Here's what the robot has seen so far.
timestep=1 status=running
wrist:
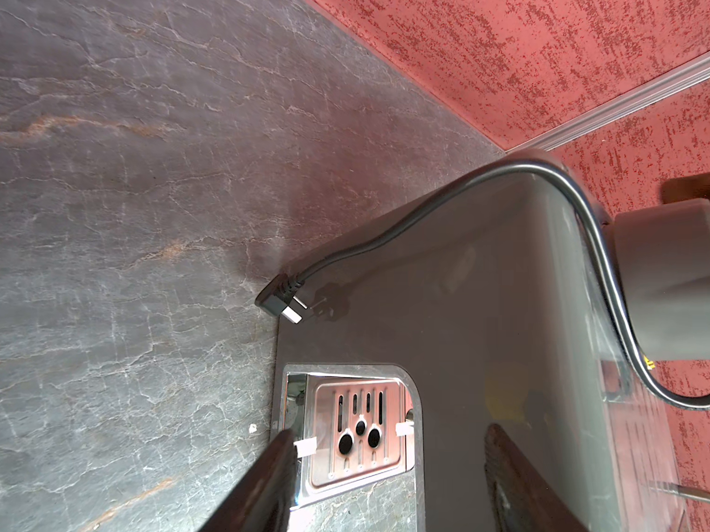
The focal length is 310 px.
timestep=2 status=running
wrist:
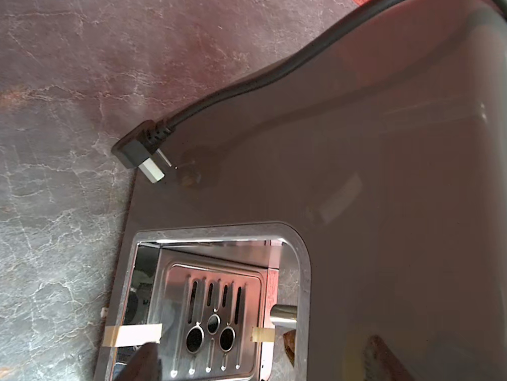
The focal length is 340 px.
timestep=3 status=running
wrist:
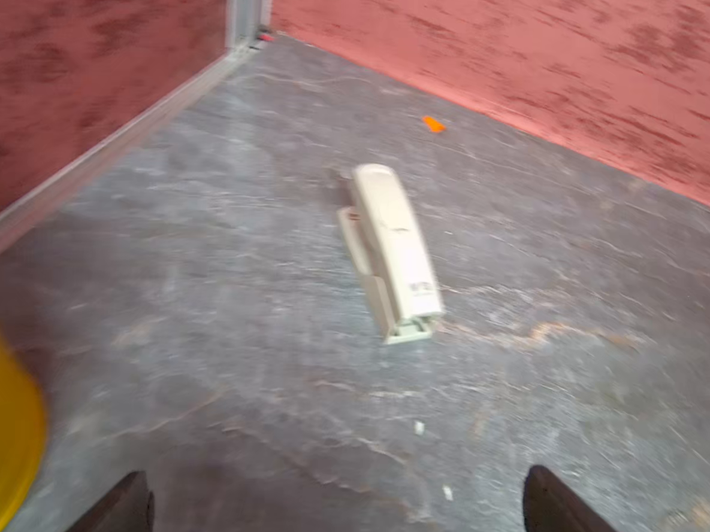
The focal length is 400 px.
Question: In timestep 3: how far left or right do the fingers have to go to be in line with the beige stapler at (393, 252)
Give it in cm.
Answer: 3.2 to the right

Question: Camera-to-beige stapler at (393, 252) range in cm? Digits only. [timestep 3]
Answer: 22.4

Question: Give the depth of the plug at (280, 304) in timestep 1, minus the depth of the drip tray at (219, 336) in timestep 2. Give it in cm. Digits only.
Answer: -4.9

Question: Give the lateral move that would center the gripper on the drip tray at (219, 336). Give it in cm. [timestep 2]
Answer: 3.8 to the left

